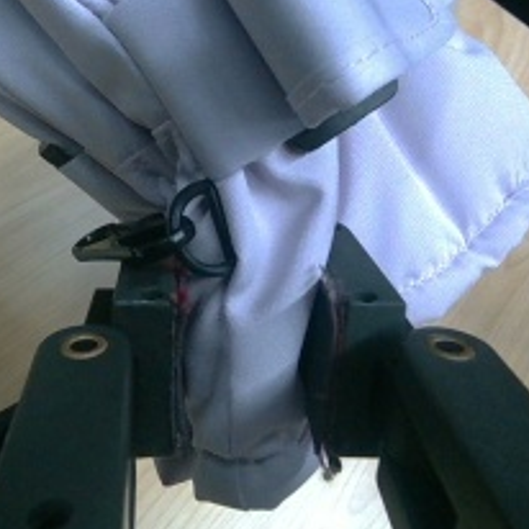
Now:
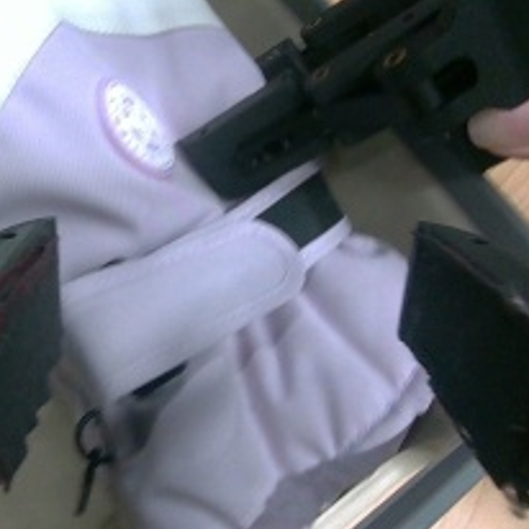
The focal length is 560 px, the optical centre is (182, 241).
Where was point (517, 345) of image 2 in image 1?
on the gripper
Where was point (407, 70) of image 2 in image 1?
moved
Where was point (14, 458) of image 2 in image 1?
on the gripper
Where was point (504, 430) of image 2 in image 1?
on the gripper
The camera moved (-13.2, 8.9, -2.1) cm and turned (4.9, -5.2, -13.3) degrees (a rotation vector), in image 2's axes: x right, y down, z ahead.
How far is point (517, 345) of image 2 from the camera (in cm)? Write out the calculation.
Match in image 1: it moves with the camera, so can't triangulate
Estimated depth ~ 7.2 cm
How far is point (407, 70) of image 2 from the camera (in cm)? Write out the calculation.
Match in image 1: it moved, so can't triangulate
Estimated depth ~ 11.3 cm
